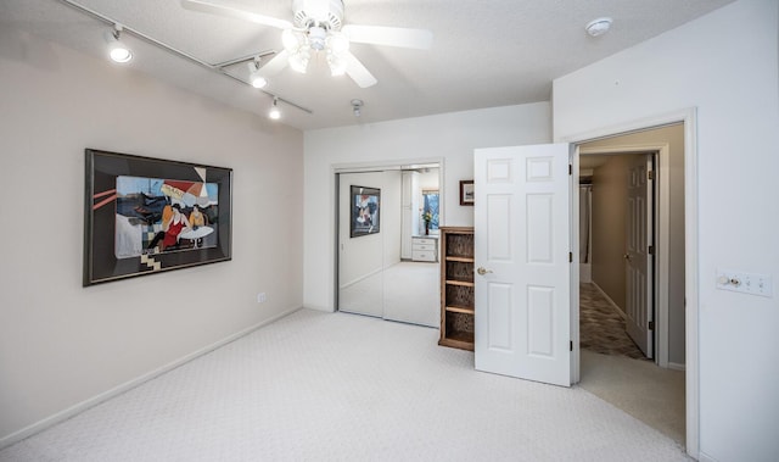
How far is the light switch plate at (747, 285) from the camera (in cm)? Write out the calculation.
Endpoints: (715, 279), (771, 286)
Physical size ≈ 29.9 cm
Apparent size = √((771 - 715)² + (286 - 279)²) = 56 px
Focal length ≈ 320 px
Depth = focal length · physical size / apparent size = 320 · 29.9 / 56 = 170.9 cm
